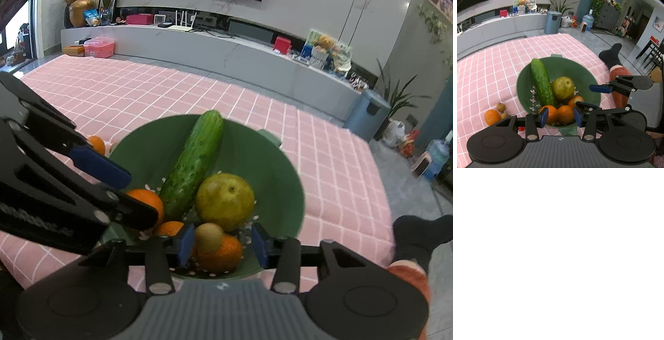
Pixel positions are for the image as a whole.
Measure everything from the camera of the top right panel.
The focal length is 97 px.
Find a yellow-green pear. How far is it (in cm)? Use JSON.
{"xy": [563, 87], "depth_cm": 22.8}
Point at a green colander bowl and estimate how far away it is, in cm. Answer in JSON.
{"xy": [586, 77], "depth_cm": 26.4}
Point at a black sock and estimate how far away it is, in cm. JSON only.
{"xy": [613, 56], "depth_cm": 40.8}
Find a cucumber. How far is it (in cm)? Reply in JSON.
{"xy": [541, 82], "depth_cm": 21.7}
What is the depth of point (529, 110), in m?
0.199
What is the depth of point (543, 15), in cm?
133.0
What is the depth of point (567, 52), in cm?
43.8
